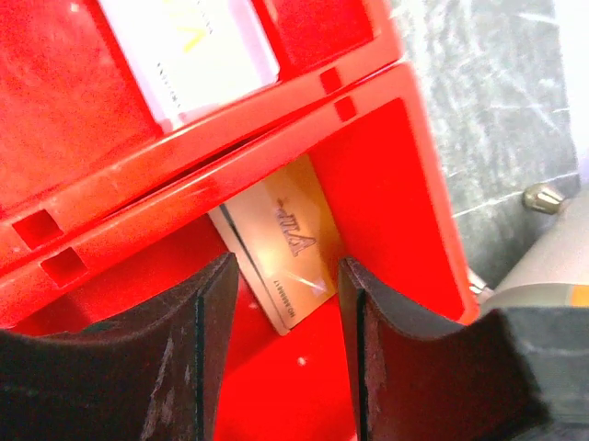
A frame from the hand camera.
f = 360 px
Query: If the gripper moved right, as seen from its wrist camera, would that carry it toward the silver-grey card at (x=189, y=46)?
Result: No.
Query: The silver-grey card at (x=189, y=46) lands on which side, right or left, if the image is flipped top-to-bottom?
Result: Left.
